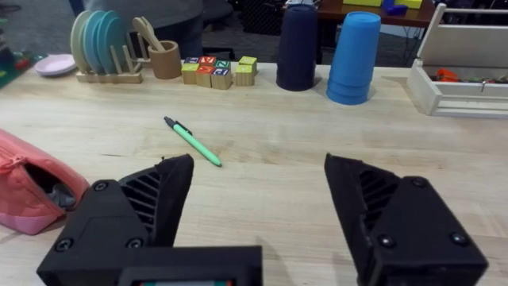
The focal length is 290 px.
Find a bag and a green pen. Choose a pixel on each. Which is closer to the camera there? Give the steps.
Bag: pixel (43, 187), depth ≈ 30.5 cm
Green pen: pixel (184, 132), depth ≈ 43.9 cm
Compare the depths: 30.5 < 43.9
Answer: bag
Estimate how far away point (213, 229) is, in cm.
32.2
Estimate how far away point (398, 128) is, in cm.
46.1
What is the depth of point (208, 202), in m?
0.352
